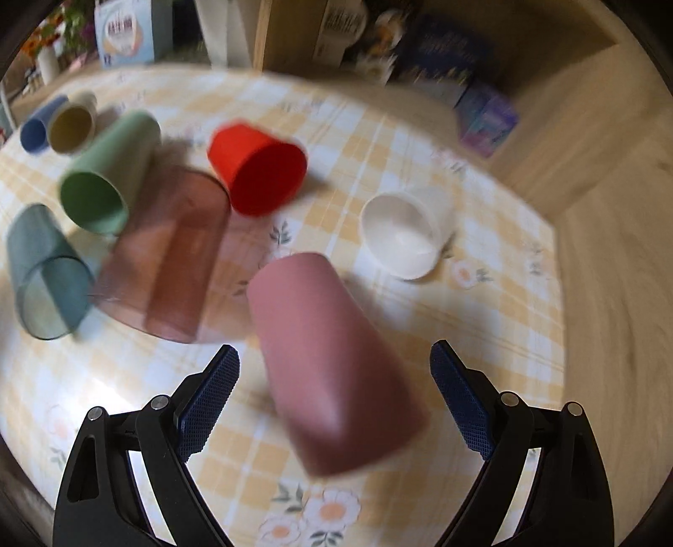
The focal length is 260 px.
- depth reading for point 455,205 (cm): 25.9
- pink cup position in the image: 332,362
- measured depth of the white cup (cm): 20.2
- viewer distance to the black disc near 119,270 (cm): Not visible
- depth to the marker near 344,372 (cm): Not in view
